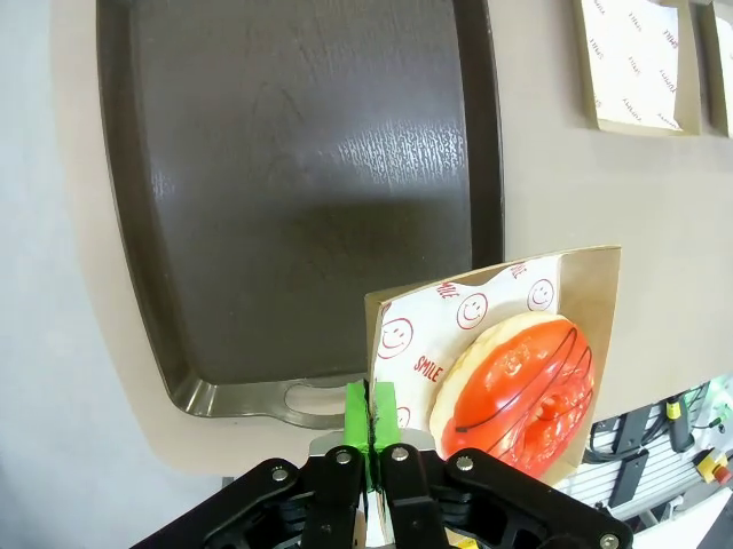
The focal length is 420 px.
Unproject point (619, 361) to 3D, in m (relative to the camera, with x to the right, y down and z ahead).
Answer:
(0.268, 0.087, 0.377)

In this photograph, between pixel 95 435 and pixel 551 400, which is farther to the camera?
pixel 95 435

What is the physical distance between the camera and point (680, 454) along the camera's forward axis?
0.664m

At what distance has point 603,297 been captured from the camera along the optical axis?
0.173m

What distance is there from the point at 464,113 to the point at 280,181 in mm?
146

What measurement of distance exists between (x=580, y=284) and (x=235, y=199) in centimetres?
24.2

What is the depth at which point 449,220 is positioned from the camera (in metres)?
0.313

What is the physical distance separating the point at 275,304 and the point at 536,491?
0.270 meters

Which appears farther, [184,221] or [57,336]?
[57,336]

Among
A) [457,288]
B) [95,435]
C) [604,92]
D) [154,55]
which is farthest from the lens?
[95,435]

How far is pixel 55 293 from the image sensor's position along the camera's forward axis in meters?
1.119

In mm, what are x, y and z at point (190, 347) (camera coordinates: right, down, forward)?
(-153, 59, 337)

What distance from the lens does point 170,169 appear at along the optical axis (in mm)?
288

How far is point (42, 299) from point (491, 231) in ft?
4.801

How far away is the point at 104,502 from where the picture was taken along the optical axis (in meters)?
1.488

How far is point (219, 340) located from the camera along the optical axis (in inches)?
13.22

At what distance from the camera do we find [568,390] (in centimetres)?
17.2

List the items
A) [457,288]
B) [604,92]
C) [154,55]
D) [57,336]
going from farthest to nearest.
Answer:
1. [57,336]
2. [604,92]
3. [154,55]
4. [457,288]

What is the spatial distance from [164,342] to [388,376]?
251 millimetres

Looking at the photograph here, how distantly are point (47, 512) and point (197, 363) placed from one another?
2.343m

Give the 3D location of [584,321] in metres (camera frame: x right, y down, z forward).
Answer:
(0.104, 0.020, 0.177)

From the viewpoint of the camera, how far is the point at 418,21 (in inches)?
10.33
